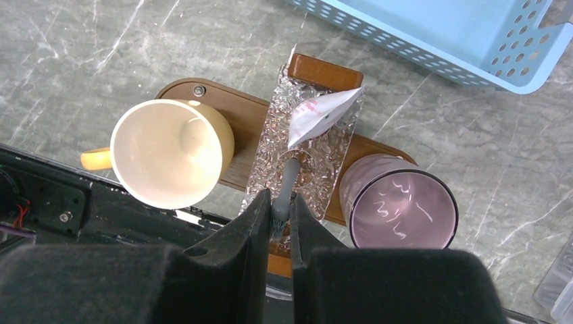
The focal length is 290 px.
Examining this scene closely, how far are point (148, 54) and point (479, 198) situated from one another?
42.0cm

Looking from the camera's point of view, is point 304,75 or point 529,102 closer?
point 304,75

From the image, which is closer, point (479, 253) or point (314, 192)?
point (314, 192)

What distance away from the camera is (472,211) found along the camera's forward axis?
358 mm

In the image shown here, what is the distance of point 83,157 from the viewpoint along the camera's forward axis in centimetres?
22.1

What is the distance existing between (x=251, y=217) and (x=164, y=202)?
0.14m

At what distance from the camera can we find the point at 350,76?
0.758ft

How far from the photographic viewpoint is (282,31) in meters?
0.32

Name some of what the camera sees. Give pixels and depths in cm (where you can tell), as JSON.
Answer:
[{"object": "small clear plastic box", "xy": [557, 284]}, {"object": "yellow mug", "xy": [169, 152], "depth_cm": 27.4}, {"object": "purple cup", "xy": [398, 201], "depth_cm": 31.5}, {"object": "grey-blue toothbrush", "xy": [289, 177]}, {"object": "dark-brown tray", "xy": [238, 112], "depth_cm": 30.6}, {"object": "white toothpaste tube", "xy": [317, 113]}]

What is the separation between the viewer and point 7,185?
32.2 centimetres

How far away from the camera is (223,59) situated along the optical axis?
12.62 inches

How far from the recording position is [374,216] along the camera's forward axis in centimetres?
31.1

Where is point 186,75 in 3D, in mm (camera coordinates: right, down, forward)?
(-116, -95, 324)

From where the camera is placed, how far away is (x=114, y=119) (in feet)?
1.09

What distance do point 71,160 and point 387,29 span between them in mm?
369

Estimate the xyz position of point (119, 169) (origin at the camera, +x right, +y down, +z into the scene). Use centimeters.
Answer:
(-12.5, 0.6, 21.2)

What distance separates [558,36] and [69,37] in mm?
468

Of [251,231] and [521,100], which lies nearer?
[251,231]
